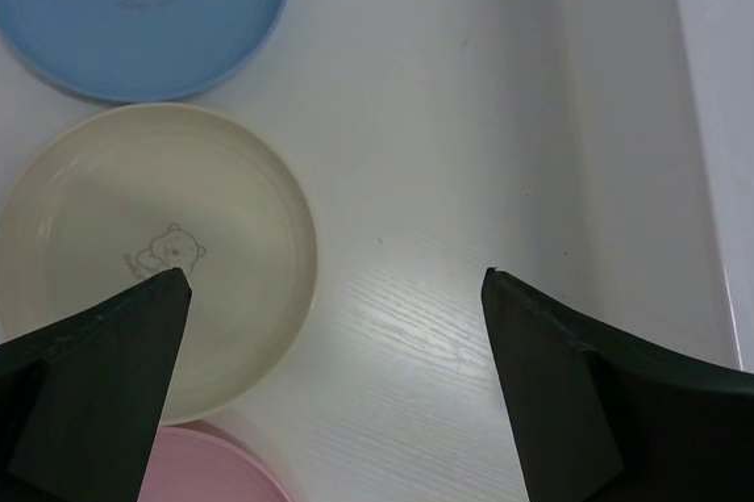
Which side should I shove the cream plate at [154, 256] from, right or left, so it slides out of the frame across the more distant side edge?
[A] right [B] left
=> [B] left
Is the left half of the image free of the cream plate at [154, 256]?
[A] yes [B] no
=> [B] no
